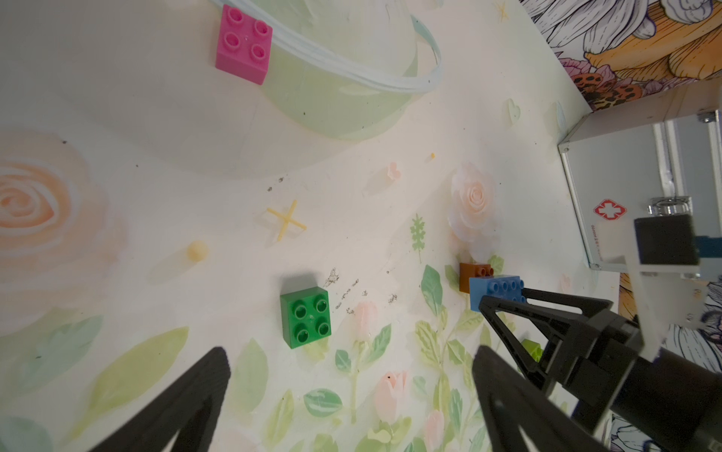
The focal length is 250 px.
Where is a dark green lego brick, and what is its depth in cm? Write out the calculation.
Pixel: (304, 305)
Endpoints: (282, 321), (329, 313)
Size in pixels = sqrt((329 - 282)^2 + (321 - 313)^2) = 48 px
Real size ≈ 3.4 cm
Distance from the camera = focal length * real size / size in pixels = 250 * 3.4 / 48 = 17.7 cm
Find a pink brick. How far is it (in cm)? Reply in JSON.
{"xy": [244, 36], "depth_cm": 16.7}
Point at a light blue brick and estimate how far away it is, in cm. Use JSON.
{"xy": [502, 286], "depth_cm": 26.1}
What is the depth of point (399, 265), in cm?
25.4
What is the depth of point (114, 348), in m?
0.144
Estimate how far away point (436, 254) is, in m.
0.280
